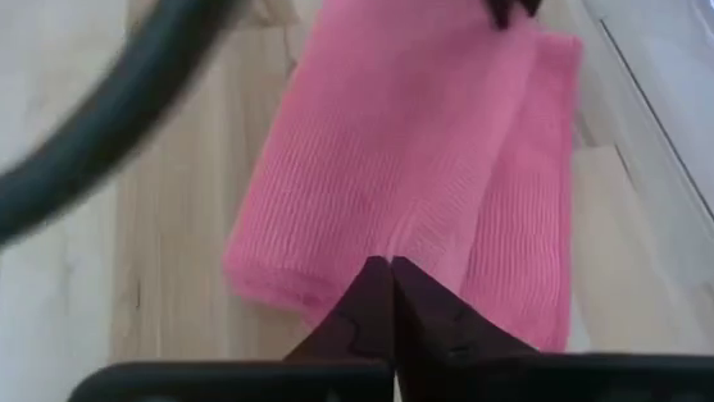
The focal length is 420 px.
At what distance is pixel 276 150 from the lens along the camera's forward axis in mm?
155

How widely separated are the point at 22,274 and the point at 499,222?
0.606 ft

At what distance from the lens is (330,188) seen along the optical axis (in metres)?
0.151

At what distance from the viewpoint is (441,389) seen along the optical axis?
6.8cm

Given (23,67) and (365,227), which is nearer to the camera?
(365,227)

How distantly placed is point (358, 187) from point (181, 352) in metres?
0.088

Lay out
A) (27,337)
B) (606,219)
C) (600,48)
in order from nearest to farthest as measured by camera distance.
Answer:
(27,337)
(606,219)
(600,48)

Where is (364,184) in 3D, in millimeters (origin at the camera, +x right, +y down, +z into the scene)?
(3, -6, 153)

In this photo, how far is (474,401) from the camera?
5.5 centimetres

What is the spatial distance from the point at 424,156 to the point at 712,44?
6.40 inches

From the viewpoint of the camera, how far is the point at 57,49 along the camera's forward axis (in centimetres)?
19.1

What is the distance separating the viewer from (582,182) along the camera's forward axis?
0.176 metres

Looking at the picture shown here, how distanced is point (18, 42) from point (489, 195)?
0.227 metres

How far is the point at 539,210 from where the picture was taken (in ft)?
0.540

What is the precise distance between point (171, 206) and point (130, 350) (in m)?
0.056

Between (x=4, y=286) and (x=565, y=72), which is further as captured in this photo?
(x=565, y=72)

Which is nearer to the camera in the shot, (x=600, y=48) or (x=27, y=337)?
(x=27, y=337)

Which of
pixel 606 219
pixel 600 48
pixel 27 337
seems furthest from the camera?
pixel 600 48

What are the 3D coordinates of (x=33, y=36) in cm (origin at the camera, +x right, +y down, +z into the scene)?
(-15.5, -7.9, 19.3)

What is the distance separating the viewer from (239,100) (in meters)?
0.185

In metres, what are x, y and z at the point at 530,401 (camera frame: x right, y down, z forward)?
(0.017, 0.020, 0.042)

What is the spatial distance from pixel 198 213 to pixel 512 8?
14.5 centimetres

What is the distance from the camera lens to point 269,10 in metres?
0.203
